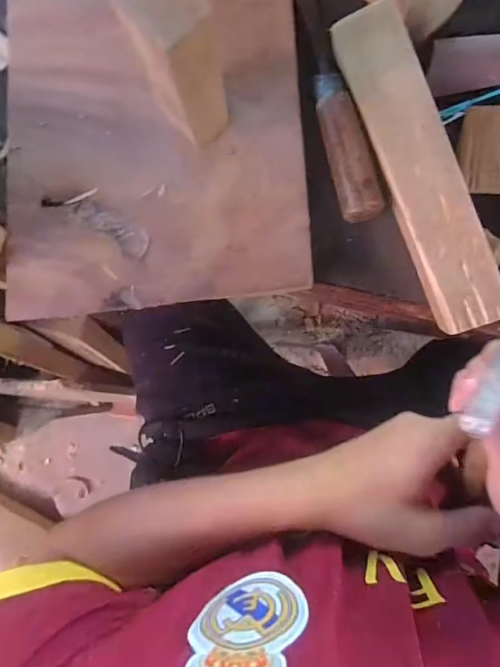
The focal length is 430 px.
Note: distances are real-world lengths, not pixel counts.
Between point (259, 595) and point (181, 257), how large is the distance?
0.223m

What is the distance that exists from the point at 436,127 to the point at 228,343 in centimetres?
32.7

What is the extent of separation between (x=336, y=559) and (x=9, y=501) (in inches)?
40.30

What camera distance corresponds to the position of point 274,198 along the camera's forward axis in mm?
325

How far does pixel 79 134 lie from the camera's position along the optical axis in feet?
1.066

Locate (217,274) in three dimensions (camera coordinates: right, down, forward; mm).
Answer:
(-25, -46, 330)

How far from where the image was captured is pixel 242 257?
0.329 meters

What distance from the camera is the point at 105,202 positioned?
0.330 m

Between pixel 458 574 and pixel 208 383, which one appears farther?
pixel 208 383

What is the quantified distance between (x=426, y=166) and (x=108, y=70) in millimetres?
249

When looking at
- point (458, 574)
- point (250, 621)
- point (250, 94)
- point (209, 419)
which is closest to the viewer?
point (250, 621)

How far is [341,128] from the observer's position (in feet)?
1.036

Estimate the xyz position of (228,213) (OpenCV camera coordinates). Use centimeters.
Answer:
(-1.7, -9.4, 32.7)

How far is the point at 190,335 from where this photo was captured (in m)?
0.534

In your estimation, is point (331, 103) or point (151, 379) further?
point (151, 379)

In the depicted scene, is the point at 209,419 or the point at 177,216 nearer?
the point at 177,216

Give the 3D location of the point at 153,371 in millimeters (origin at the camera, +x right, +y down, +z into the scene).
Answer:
(-119, 45, 545)

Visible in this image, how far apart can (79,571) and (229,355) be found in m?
0.267

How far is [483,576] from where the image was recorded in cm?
25.6

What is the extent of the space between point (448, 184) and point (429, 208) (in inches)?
0.80

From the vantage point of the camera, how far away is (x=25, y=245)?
0.328 meters

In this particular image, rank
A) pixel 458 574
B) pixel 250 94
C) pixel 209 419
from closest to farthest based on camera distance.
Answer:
pixel 458 574, pixel 250 94, pixel 209 419

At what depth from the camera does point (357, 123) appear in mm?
314
